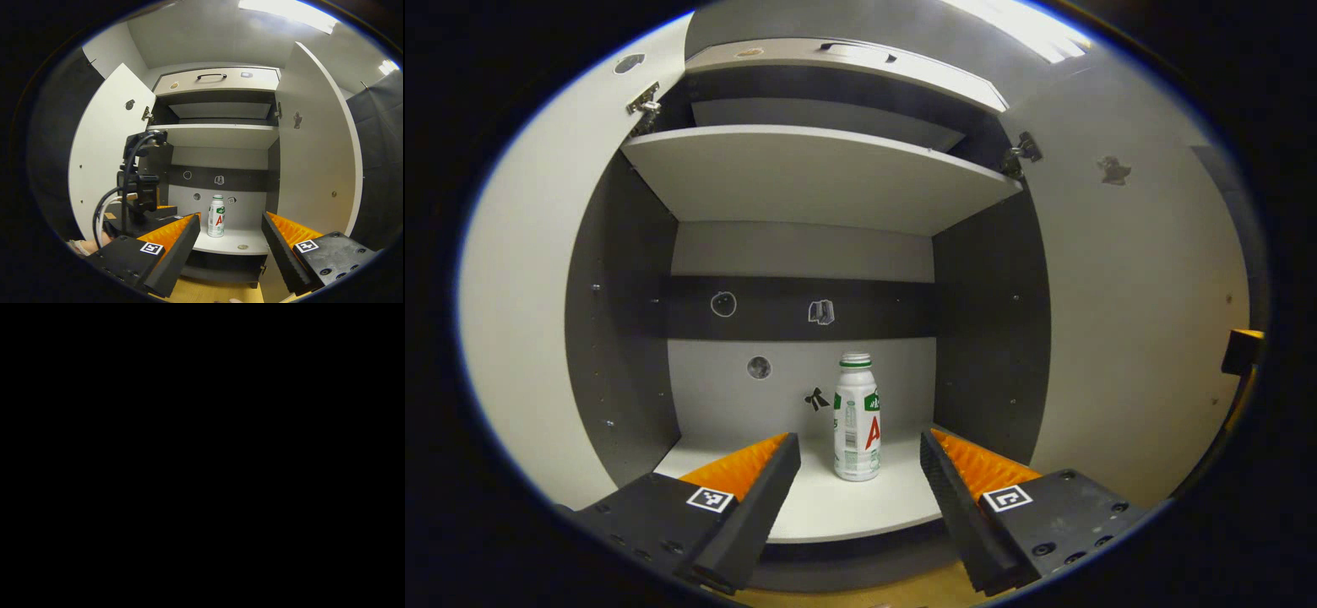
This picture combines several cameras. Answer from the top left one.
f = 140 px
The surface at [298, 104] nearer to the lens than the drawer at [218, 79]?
yes

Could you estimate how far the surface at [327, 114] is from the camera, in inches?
Estimated at 4.5 inches.

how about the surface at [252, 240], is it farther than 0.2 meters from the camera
yes

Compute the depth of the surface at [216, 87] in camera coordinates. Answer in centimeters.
Close to 42.2 centimeters.

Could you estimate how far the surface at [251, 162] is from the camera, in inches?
About 22.3 inches from the camera.

